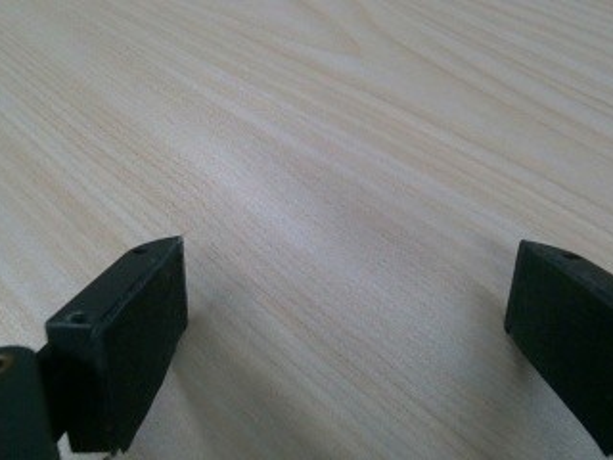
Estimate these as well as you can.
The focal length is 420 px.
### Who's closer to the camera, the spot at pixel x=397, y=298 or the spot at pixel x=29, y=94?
the spot at pixel x=397, y=298

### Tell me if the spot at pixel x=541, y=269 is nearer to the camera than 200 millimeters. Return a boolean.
true

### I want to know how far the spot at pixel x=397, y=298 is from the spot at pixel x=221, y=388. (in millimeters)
approx. 48 millimeters

